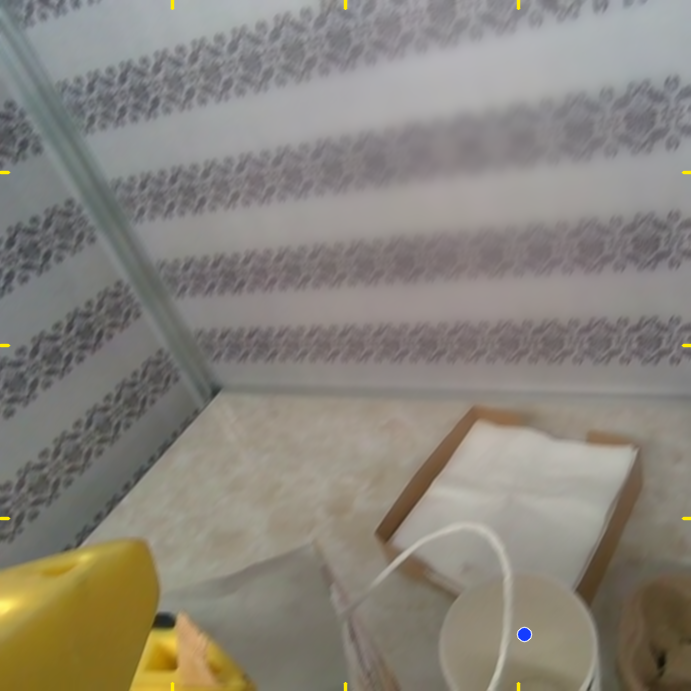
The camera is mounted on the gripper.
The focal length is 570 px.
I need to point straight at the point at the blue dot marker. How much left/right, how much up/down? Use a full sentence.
Lining up the fingers on the point at the blue dot marker means moving them 6.3 cm right and 25.6 cm down.
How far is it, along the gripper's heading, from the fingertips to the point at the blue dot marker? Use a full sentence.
To be level with the point at the blue dot marker, the gripper must still advance 18.3 cm.
